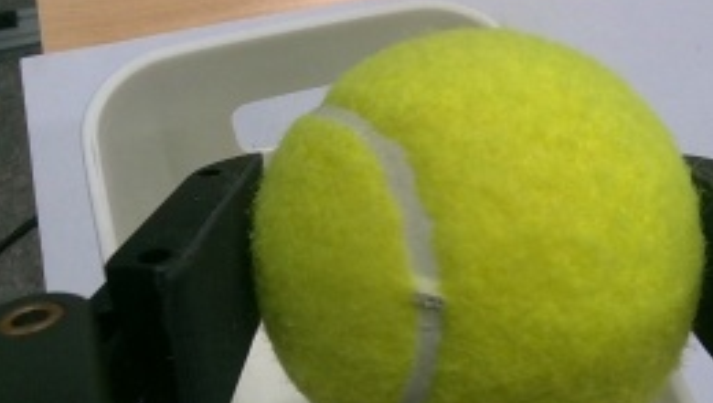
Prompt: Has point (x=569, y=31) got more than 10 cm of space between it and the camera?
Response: Yes.

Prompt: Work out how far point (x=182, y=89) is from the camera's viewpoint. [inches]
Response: 6.0

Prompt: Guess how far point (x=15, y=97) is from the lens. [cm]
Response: 112.6

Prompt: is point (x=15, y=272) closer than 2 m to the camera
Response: Yes.

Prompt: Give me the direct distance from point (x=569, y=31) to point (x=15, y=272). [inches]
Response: 36.8

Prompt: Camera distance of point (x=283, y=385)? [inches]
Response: 7.9

